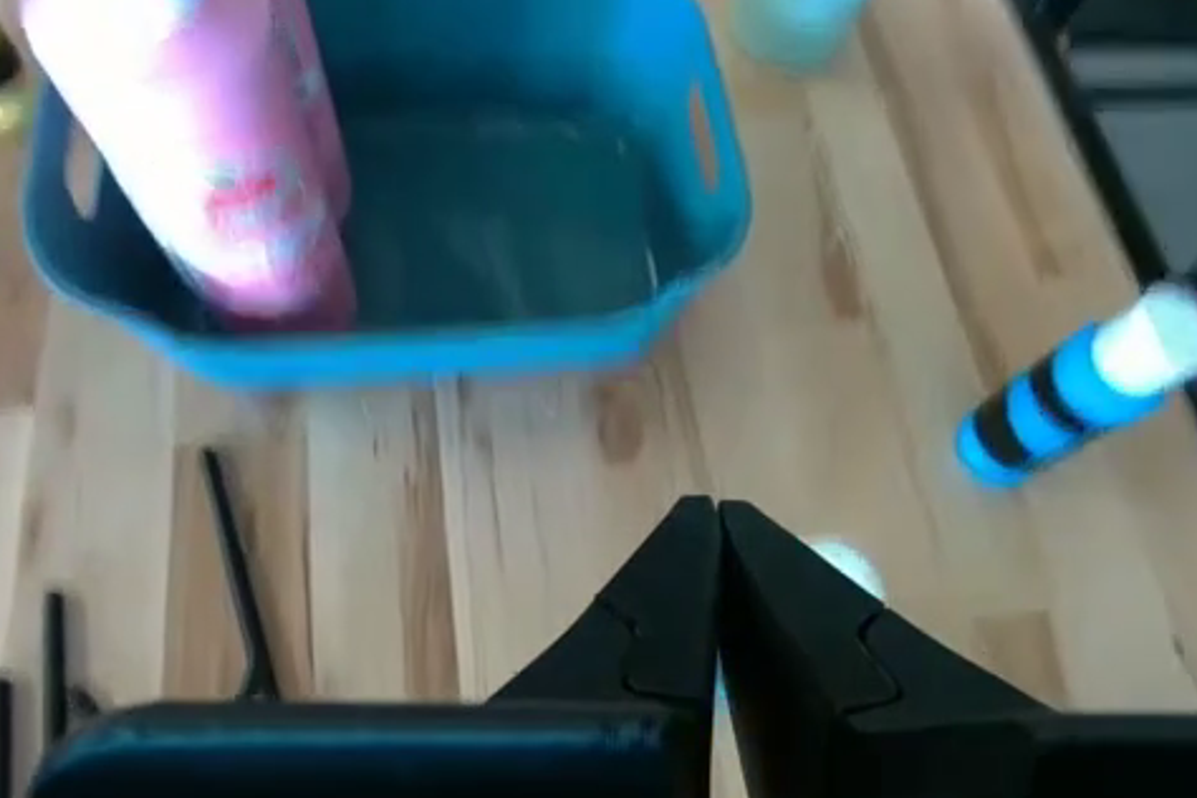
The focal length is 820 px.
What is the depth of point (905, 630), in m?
0.07
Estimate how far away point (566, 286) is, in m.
0.32
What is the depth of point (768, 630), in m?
0.08
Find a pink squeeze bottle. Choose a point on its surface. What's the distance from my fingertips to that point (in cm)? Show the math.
Where the fingertips would meet: pixel (720, 551), depth ≈ 11.0 cm
Pink squeeze bottle: pixel (147, 18), depth ≈ 16.4 cm
Forward = object depth - fingertip depth = 16.4 - 11.0 = 5.4 cm
Right of the fingertips ≈ -11.1 cm
Down from the fingertips ≈ -9.8 cm
Straight-line distance = √(forward² + right² + down²) = √(5.4² + (-11.1)² + (-9.8)²) = 15.8 cm
